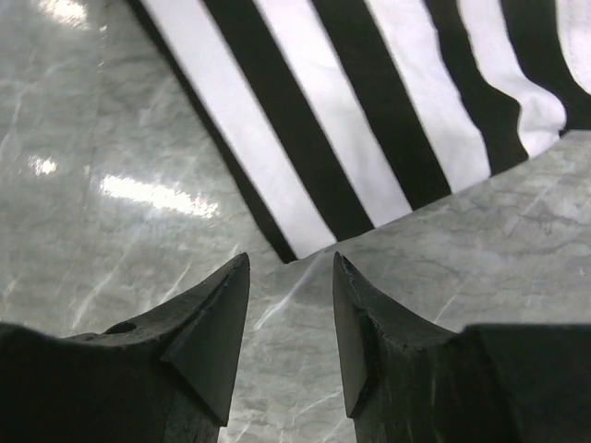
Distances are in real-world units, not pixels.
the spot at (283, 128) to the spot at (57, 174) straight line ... 112mm
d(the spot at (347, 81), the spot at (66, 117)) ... 129mm
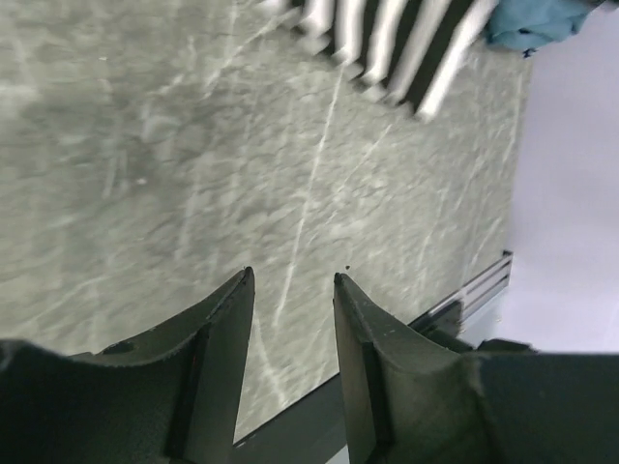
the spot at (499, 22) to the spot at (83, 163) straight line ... 444mm
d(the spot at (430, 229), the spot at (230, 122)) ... 315mm
